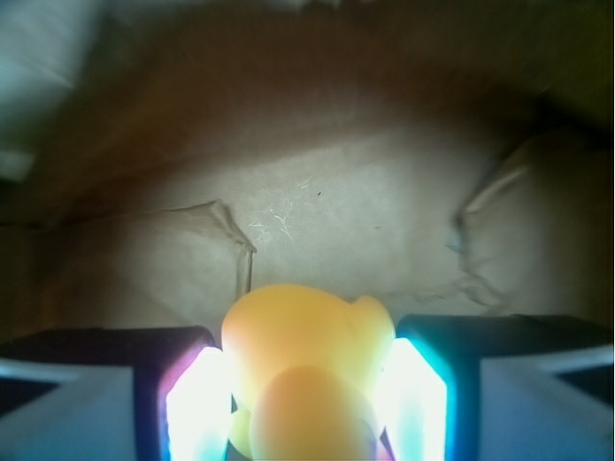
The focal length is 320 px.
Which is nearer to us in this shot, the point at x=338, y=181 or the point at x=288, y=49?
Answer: the point at x=288, y=49
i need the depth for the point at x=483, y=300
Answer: ~14.3 centimeters
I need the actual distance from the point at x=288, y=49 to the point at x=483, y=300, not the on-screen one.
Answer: ~13.5 centimeters
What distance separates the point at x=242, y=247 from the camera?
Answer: ~14.8 centimeters
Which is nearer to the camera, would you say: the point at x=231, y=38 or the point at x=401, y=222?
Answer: the point at x=231, y=38
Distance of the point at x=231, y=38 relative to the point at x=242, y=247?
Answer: ~8.5 centimeters
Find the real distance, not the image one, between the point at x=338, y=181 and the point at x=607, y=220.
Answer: ~12.4 centimeters
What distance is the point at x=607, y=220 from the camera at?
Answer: ~12.8 centimeters
